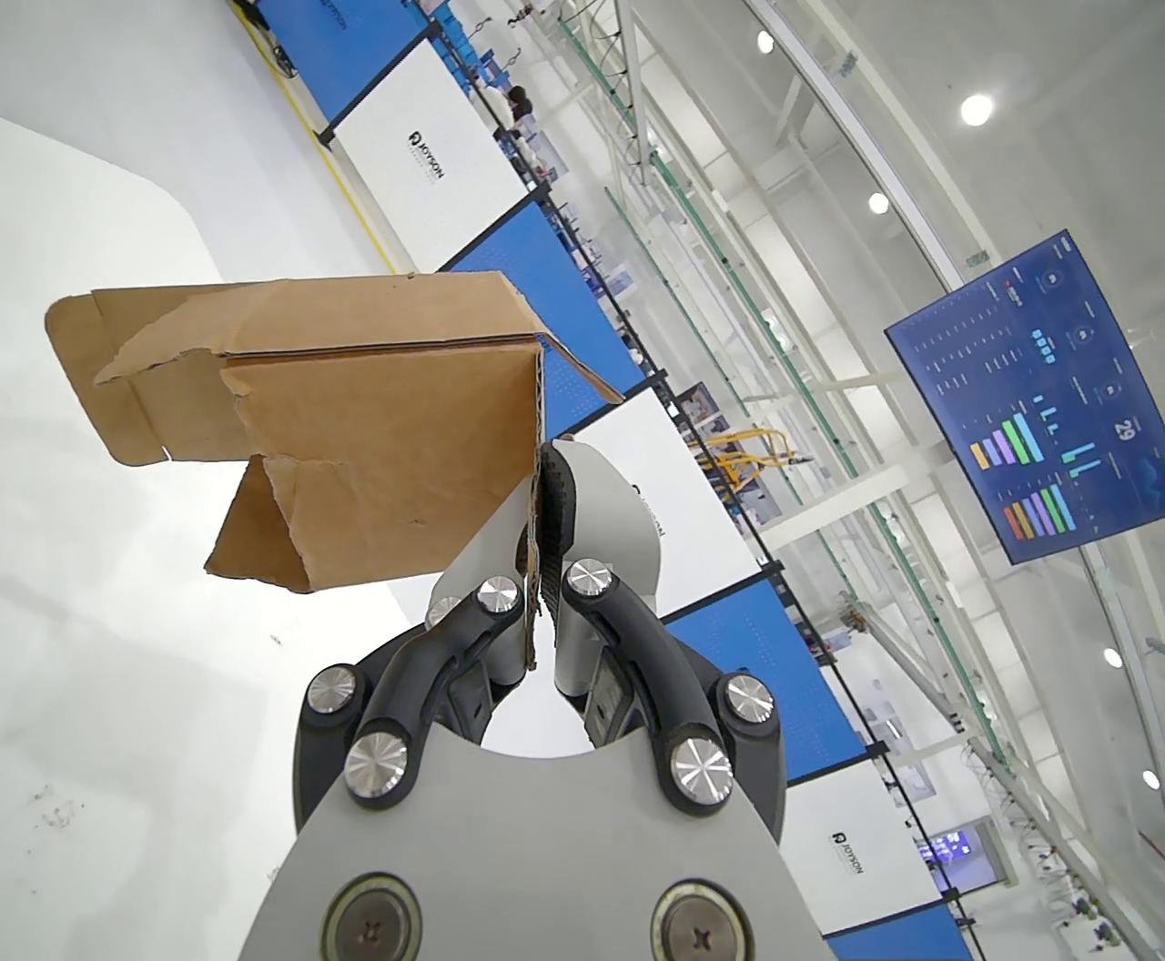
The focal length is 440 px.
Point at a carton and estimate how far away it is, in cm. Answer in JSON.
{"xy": [382, 409], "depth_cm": 11.1}
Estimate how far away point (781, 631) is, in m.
2.876
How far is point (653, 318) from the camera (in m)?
4.443
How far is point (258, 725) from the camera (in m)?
0.305
